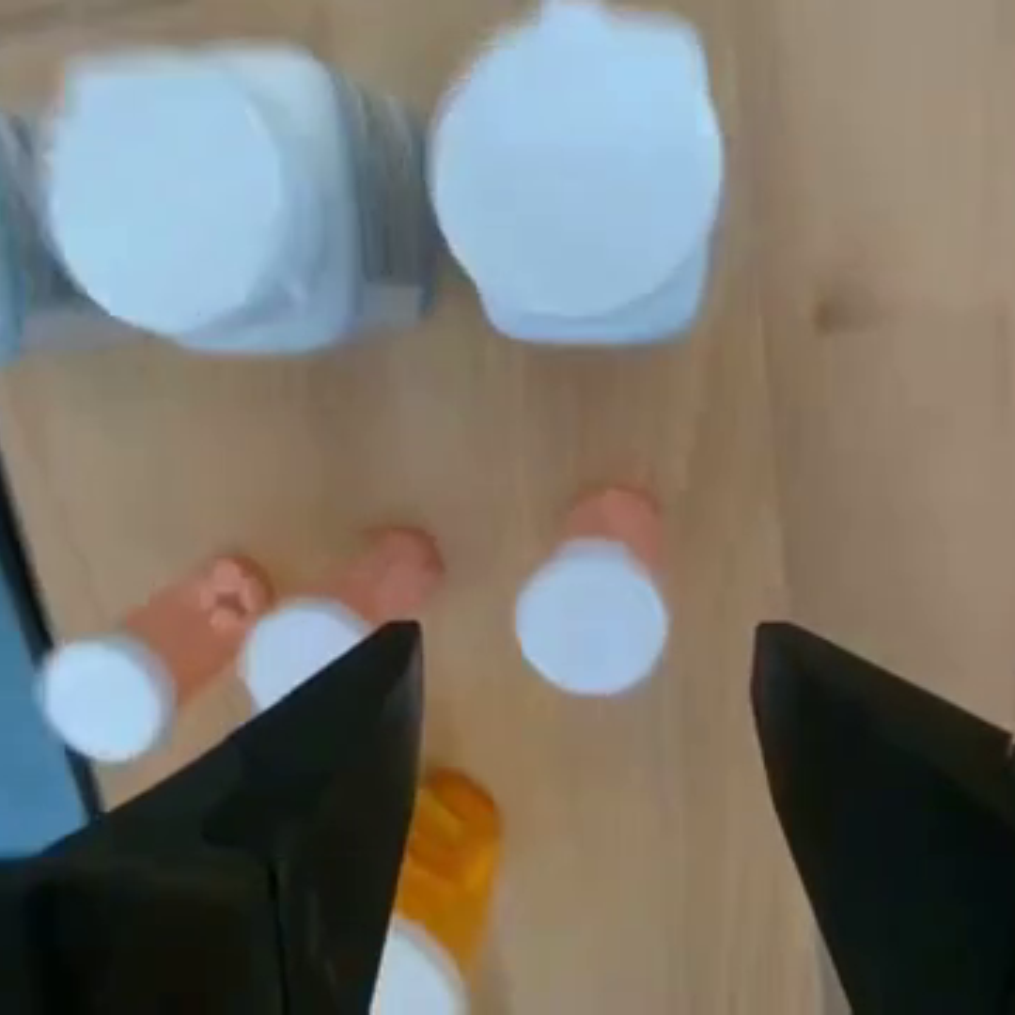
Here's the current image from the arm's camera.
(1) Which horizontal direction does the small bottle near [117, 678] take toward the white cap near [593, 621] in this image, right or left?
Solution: right
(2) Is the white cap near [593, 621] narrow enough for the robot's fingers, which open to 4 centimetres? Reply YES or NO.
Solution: YES
